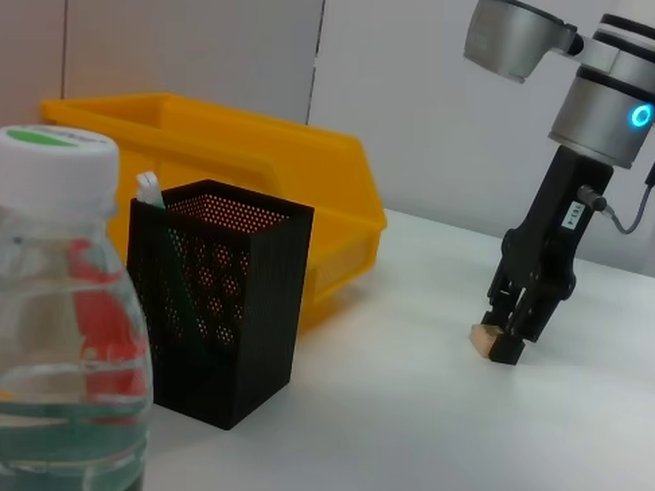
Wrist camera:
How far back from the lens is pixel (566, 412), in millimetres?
Approx. 504 mm.
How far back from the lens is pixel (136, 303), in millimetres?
Approx. 241 mm.
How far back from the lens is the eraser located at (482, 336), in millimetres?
Approx. 575 mm.
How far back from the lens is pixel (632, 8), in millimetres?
Approx. 484 mm.
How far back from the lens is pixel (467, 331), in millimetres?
Approx. 609 mm.
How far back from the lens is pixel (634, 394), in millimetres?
Approx. 542 mm.
